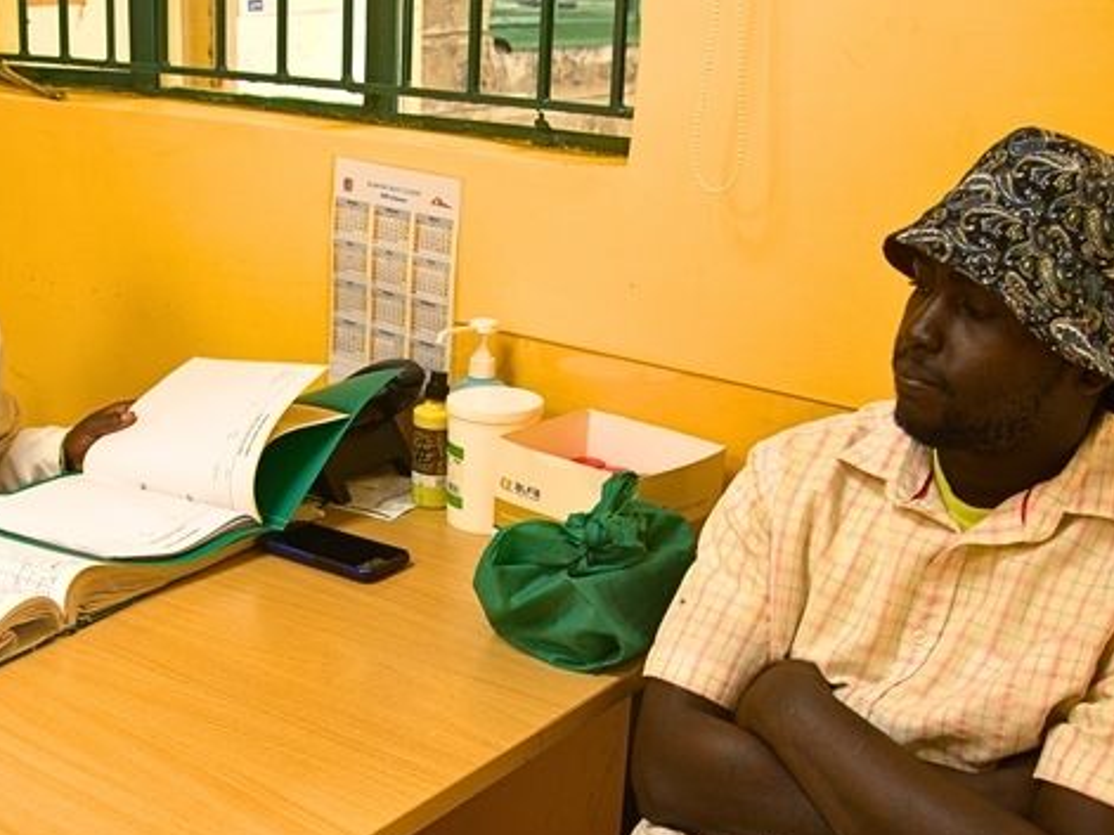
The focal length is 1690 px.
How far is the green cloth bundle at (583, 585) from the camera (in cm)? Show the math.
Opposite edges: (628, 471), (537, 660)
Physical span across the line of sight ≈ 20.4 cm
Span in the image = √((628 − 537)² + (660 − 471)²) = 210 px
Depth = focal length × physical span / span in the image = 1690 × 20.4 / 210 = 164.2 cm
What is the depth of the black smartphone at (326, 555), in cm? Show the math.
Opposite edges: (270, 532), (401, 572)
Physical span across the line of sight ≈ 15.1 cm
Span in the image = √((401 − 270)² + (572 − 532)²) = 137 px
Depth = focal length × physical span / span in the image = 1690 × 15.1 / 137 = 186.3 cm
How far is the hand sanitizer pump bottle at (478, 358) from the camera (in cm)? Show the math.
Opposite edges: (470, 319), (470, 385)
Physical span across the line of sight ≈ 7.9 cm
Span in the image = 385 − 319 = 66 px
Depth = focal length × physical span / span in the image = 1690 × 7.9 / 66 = 202.3 cm
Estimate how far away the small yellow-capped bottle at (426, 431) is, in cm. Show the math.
Opposite edges: (430, 373), (430, 509)
Physical span across the line of sight ≈ 16.4 cm
Span in the image = 509 − 373 = 136 px
Depth = focal length × physical span / span in the image = 1690 × 16.4 / 136 = 203.8 cm
